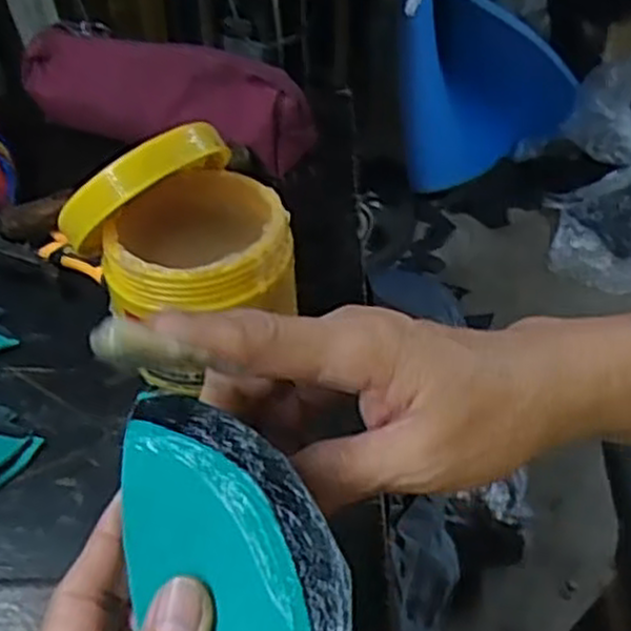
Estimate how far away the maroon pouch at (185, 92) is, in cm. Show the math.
Endpoints: (22, 61), (315, 128)
Physical size ≈ 22.1 cm
Size in pixels = √((315 − 22)² + (128 − 61)²) = 301 px
Focal length ≈ 810 px
Depth = focal length × physical size ÷ size in pixels = 810 × 22.1 ÷ 301 = 59.5 cm
